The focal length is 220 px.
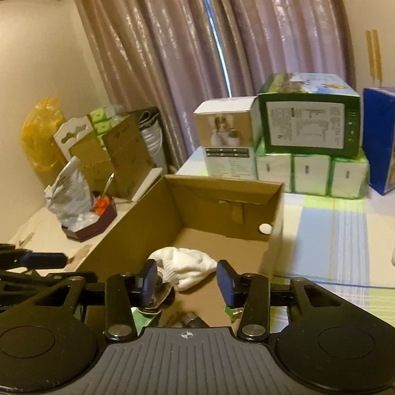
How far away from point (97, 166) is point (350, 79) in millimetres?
1573

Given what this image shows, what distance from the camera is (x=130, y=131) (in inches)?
50.19

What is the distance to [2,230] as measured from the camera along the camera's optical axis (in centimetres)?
109.7

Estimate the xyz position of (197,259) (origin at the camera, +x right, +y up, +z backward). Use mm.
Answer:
(0, -97, -352)

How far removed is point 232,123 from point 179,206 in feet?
0.714

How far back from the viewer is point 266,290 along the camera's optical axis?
8.1 centimetres

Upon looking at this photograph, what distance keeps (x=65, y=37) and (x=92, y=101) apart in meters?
0.671

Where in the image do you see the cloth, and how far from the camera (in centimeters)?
(187, 266), 33.7 centimeters

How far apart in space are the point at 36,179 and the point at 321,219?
5.557 ft

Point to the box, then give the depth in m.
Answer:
[142,218], 0.366 m

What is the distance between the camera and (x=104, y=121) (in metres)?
1.298

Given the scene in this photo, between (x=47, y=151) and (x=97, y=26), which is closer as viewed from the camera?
(x=47, y=151)

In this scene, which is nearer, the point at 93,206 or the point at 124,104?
the point at 93,206

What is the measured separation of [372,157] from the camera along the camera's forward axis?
1.308 ft

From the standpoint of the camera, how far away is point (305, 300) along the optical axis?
68mm

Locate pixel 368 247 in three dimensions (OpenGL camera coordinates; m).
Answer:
(0.313, -0.084, -0.319)

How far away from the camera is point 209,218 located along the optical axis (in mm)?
420

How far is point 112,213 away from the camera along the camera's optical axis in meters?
1.057

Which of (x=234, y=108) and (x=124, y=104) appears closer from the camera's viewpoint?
(x=234, y=108)
